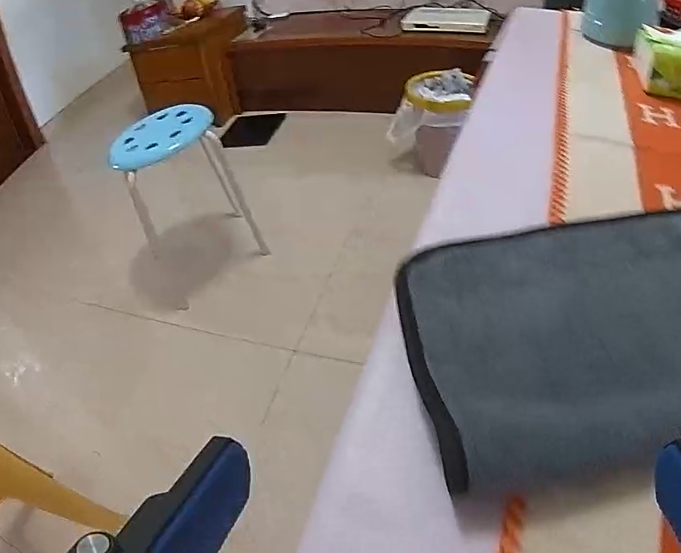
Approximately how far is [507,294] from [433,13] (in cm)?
195.5

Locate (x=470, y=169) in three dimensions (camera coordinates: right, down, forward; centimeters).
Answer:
(11.0, -9.4, 41.1)

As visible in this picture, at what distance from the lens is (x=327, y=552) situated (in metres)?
0.21

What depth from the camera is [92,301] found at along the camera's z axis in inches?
61.87

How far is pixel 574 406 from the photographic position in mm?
223

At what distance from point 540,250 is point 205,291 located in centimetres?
131.2

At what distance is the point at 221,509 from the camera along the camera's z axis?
99mm

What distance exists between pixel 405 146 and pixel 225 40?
1.04m

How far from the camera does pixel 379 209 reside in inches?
64.60

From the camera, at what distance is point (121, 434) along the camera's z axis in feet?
3.92

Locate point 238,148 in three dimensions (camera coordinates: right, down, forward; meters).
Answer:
(-0.458, -0.555, 2.089)

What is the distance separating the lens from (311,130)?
2102 millimetres

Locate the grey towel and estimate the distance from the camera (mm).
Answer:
[619,345], 248 mm

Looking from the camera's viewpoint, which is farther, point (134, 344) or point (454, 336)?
point (134, 344)

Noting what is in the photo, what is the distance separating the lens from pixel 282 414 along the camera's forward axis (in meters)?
1.17

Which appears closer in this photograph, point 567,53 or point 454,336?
point 454,336

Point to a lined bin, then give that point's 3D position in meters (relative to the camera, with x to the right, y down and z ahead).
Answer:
(438, 113), at (0.300, -0.528, 1.513)

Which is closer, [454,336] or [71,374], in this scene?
[454,336]

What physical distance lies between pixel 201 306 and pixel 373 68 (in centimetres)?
120.4
